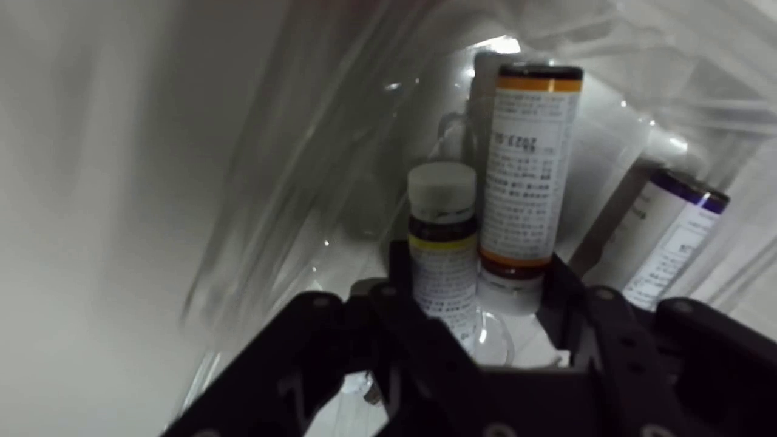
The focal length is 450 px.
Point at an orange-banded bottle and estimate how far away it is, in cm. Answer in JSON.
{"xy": [527, 169], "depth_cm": 13.2}
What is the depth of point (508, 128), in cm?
13.2
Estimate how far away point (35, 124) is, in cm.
15.6
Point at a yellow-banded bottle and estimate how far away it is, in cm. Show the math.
Location: (444, 264)
Opposite edges: (410, 258), (476, 257)
Apparent span = √((476 - 410)² + (258 - 257)²) = 66 px
True span ≈ 2.2 cm
Depth = focal length × true span / apparent span = 450 × 2.2 / 66 = 15.0 cm
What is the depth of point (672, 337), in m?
0.115
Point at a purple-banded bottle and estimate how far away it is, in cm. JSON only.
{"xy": [671, 237], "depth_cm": 15.2}
